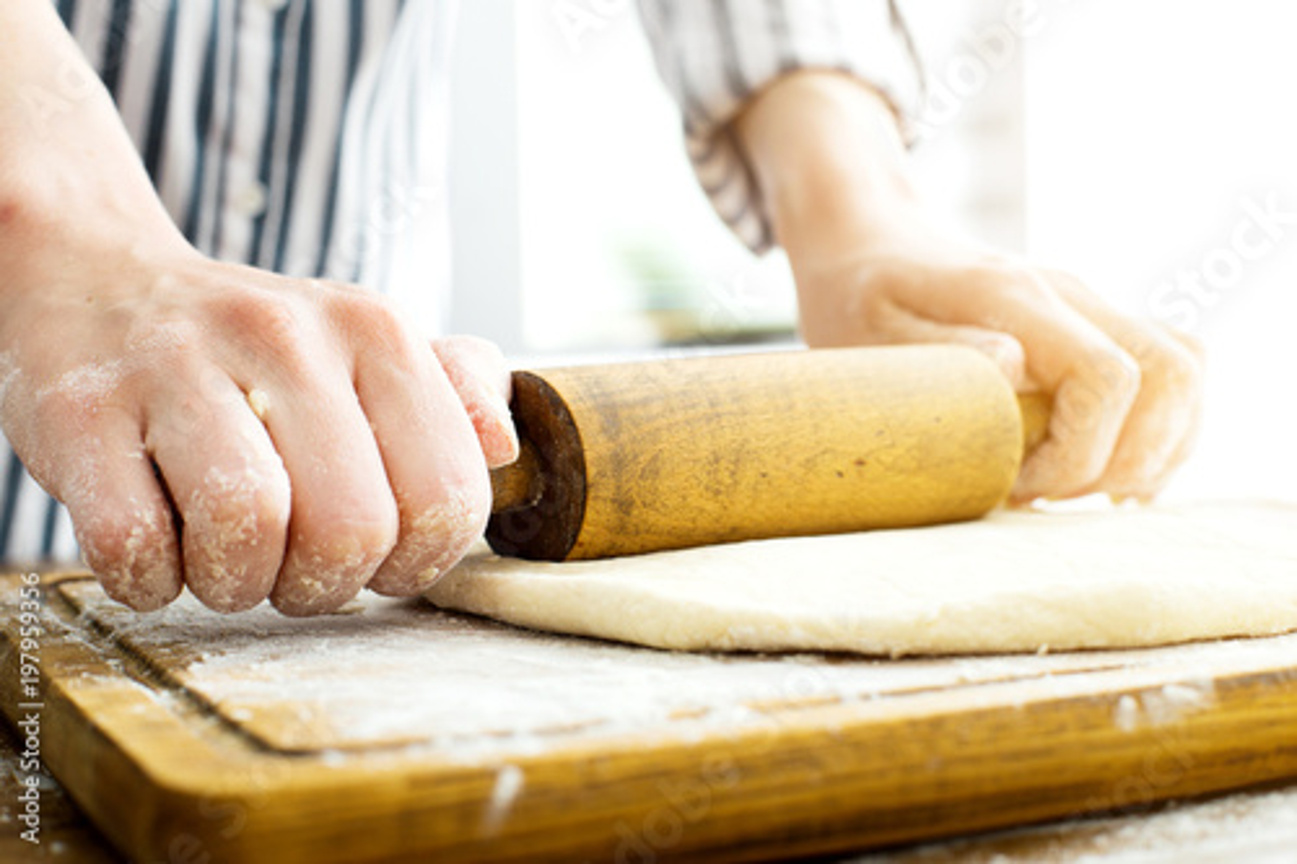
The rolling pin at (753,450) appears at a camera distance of 32.3 inches.
